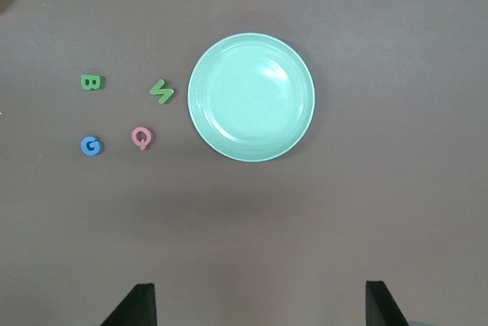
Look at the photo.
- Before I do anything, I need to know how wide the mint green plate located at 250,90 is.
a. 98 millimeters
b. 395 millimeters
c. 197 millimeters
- c. 197 millimeters
